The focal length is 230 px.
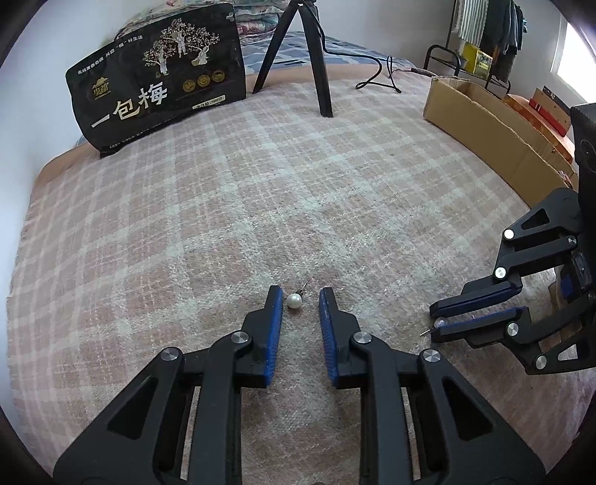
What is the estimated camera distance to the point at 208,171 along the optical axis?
7.20 inches

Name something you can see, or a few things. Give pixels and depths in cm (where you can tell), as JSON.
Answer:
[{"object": "black snack bag", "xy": [157, 86], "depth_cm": 19.8}, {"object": "long cardboard box", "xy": [484, 123]}, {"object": "black tripod", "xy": [316, 59], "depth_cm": 21.5}, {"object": "pink checked blanket", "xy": [224, 209], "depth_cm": 15.8}, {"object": "trailing cable", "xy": [376, 75]}]

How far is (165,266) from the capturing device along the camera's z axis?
0.131 metres

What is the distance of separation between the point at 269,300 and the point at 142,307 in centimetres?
8.5

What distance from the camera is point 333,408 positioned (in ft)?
0.294

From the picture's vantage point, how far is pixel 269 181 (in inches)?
6.86

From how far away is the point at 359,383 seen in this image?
0.066 metres

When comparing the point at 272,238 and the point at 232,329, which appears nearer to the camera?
the point at 232,329

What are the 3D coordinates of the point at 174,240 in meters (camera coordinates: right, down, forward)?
(-0.086, 0.003, 0.142)

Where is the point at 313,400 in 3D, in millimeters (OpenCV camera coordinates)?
(7, 82, 92)

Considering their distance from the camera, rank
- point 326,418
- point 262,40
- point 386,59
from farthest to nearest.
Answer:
point 262,40
point 386,59
point 326,418

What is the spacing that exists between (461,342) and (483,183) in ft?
0.580

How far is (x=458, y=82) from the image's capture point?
0.245m

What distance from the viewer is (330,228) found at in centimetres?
14.9

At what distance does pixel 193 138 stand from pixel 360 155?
17.5 cm

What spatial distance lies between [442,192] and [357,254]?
109mm

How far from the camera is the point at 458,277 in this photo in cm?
12.8

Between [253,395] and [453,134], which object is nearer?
[253,395]
